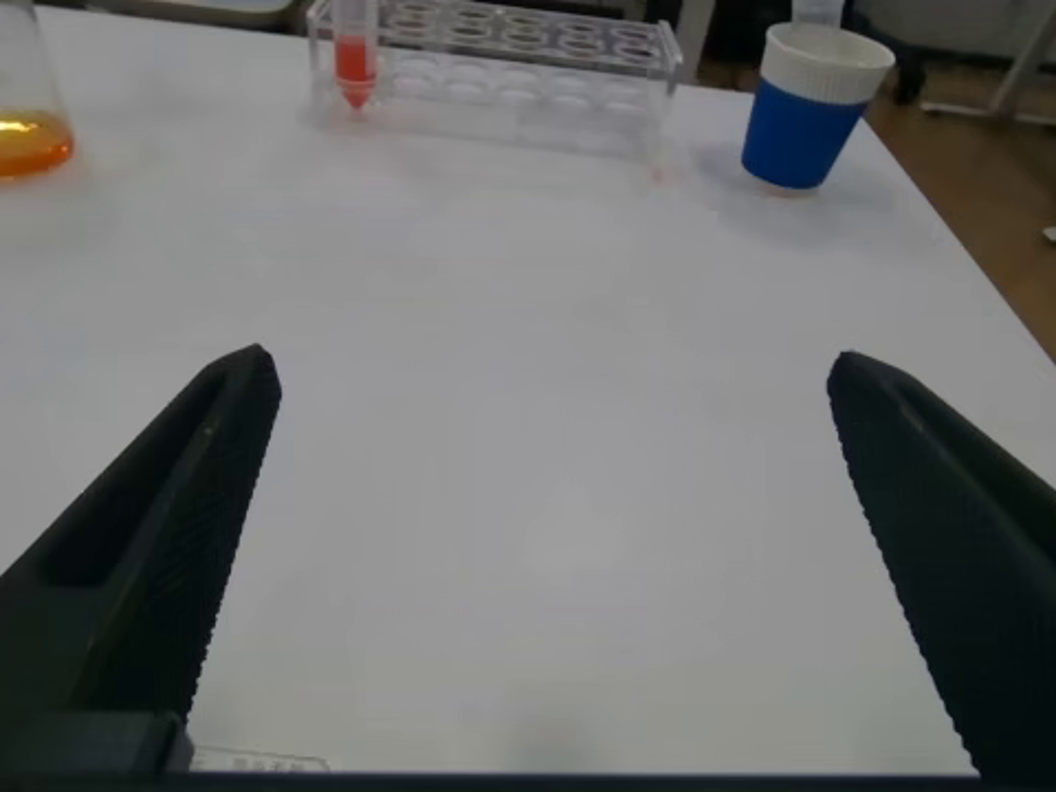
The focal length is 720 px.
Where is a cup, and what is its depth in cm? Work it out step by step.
Pixel: (826, 64)
Edges: (756, 96), (857, 118)
Apparent size = sqrt((857 - 756)**2 + (118 - 96)**2) = 103 px
Actual size ~ 6.3 cm
Depth = focal length * actual size / apparent size = 720 * 6.3 / 103 = 44.0 cm
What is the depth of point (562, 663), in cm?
23.7
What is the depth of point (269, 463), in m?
0.28
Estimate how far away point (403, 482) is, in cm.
28.3
